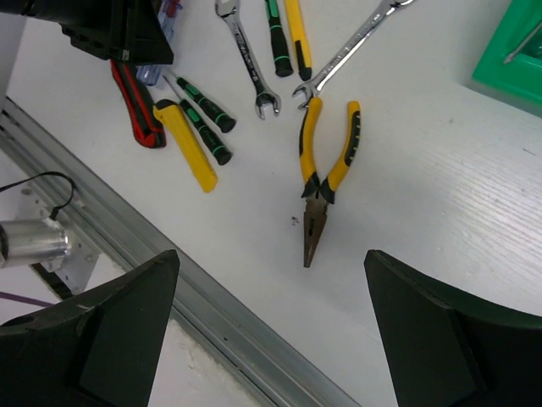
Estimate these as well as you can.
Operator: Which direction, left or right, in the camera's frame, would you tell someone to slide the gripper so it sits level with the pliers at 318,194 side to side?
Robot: right
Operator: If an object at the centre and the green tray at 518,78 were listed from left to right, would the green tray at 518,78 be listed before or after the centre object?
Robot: after
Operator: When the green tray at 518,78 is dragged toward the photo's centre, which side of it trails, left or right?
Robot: right
